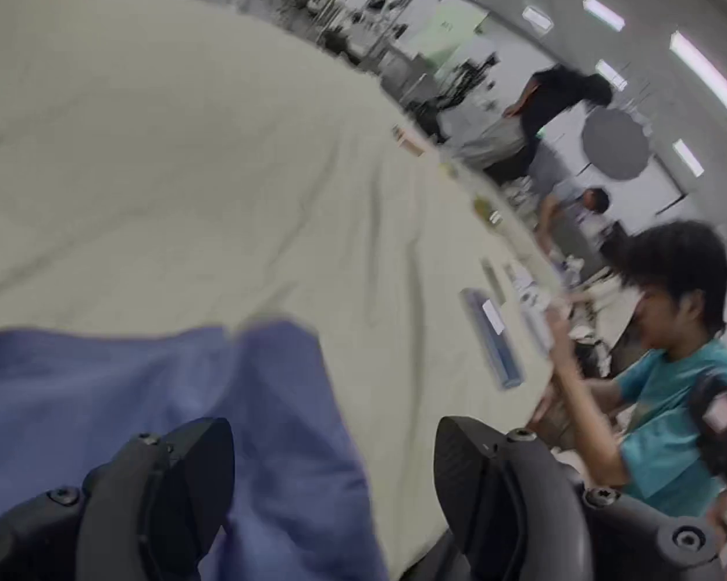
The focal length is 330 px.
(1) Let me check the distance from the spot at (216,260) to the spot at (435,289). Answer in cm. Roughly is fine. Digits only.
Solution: 28
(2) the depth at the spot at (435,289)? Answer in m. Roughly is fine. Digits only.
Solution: 0.43
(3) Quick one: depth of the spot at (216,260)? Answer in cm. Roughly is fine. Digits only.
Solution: 23
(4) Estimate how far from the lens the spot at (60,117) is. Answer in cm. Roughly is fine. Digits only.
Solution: 18
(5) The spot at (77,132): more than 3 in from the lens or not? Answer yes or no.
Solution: Yes.
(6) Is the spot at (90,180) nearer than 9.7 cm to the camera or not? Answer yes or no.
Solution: No.
